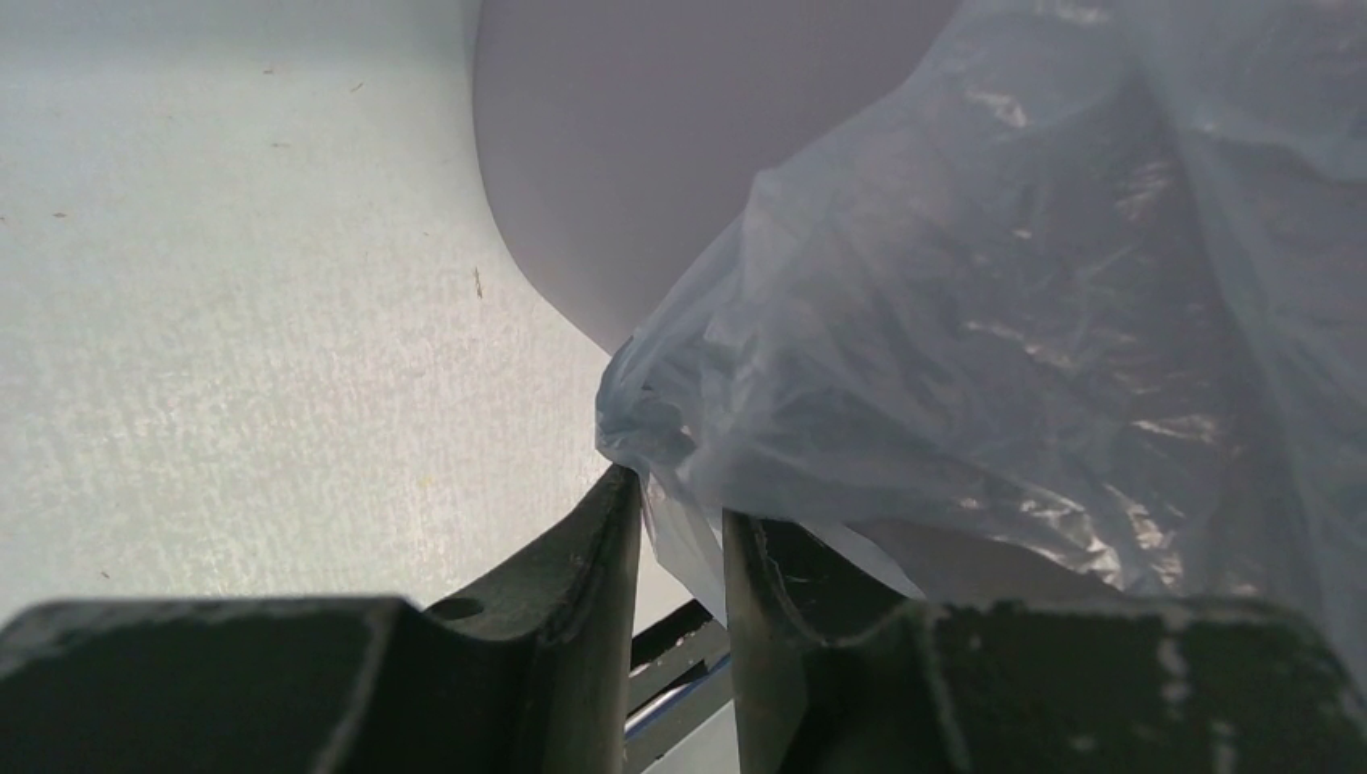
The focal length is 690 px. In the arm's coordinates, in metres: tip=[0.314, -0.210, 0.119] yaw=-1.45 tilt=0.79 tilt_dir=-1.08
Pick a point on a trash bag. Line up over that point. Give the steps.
Trash bag: at (1008, 337)
Where the gripper would land: (440, 299)
Gap right in the picture ≈ 0.045 m
Gap up in the picture ≈ 0.034 m, after correcting for the viewing angle (in raw pixels, the point is below the landing spot)
Picture right, in the arm's axes = (cos(yaw), sin(yaw)) = (cos(-1.45), sin(-1.45)) = (0.121, -0.993)
Picture up, in the arm's axes = (-sin(yaw), cos(yaw)) = (0.993, 0.121)
Move = gap right × picture right + gap up × picture up = 0.045 × (0.121, -0.993) + 0.034 × (0.993, 0.121) = (0.039, -0.041) m
New position = tip + move = (0.314, -0.210) + (0.039, -0.041) = (0.353, -0.251) m
Length of the move = √(0.039² + (-0.041)²) = 0.057 m
Lined up to begin with (within 0.02 m)? 0.057 ≥ 0.02, so no
